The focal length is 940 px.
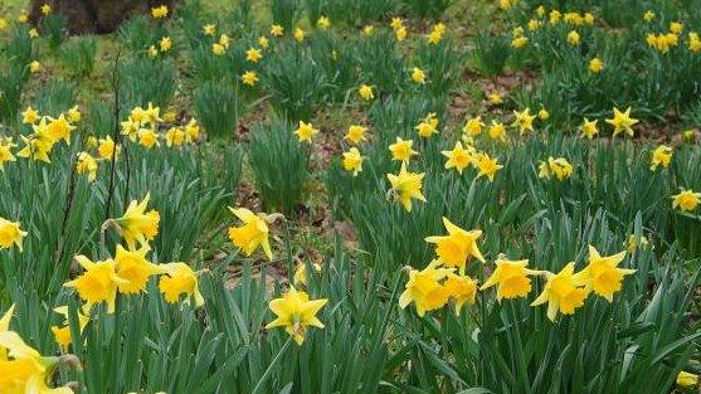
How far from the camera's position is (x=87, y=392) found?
4.55ft

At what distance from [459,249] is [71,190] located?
36.9 inches

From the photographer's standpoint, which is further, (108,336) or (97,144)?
(97,144)

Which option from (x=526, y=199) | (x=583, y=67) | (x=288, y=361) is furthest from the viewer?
(x=583, y=67)

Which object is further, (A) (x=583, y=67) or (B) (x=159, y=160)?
(A) (x=583, y=67)

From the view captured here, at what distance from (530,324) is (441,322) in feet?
0.66

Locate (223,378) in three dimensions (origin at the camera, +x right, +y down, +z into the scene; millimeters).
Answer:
(-200, 284, 1482)

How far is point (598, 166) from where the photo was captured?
3159 millimetres

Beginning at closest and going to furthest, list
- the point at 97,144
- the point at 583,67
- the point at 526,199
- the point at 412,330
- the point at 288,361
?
1. the point at 288,361
2. the point at 412,330
3. the point at 526,199
4. the point at 97,144
5. the point at 583,67

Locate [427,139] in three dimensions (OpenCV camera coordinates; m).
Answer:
(0.29, -0.22, 3.60)

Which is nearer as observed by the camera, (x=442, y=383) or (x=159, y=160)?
(x=442, y=383)

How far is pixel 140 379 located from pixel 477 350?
0.62m

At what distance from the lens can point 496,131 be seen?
375 cm

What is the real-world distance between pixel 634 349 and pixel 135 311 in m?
0.90

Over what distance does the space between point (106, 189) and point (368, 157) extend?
39.0 inches

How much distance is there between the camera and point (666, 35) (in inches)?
226

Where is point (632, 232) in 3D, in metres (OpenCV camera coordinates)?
(0.80, 0.10, 2.72)

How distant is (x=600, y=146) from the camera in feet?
10.6

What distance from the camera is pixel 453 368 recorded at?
5.82 ft

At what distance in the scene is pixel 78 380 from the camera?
1.24 metres

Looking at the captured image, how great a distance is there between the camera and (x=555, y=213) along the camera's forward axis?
2438 millimetres

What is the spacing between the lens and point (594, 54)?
5774 mm

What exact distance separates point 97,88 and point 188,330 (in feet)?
16.8
